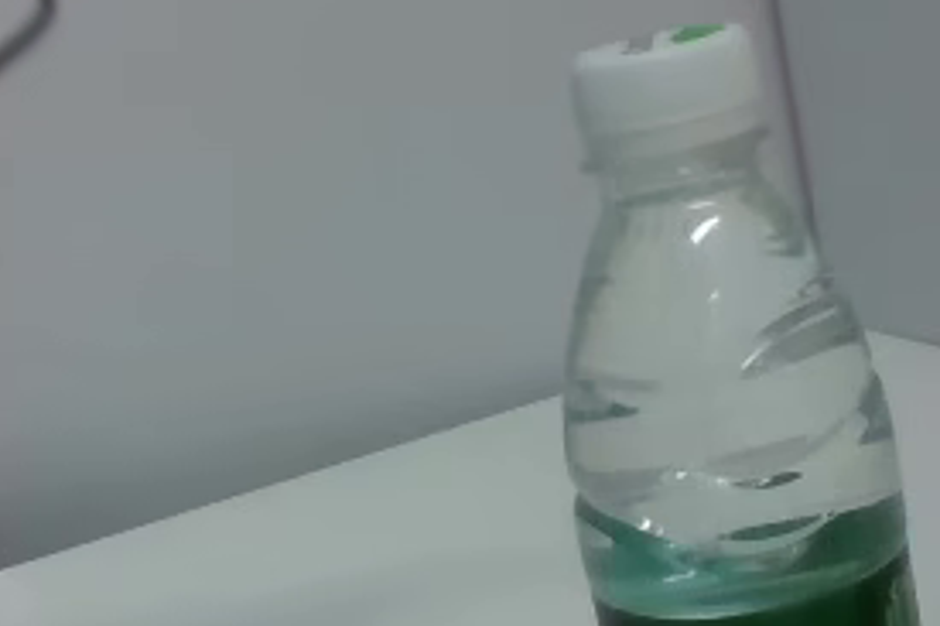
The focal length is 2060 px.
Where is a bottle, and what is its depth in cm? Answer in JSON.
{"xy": [729, 422], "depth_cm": 35.5}
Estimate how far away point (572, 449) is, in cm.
37.6
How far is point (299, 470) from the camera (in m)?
0.831
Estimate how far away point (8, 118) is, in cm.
76.6
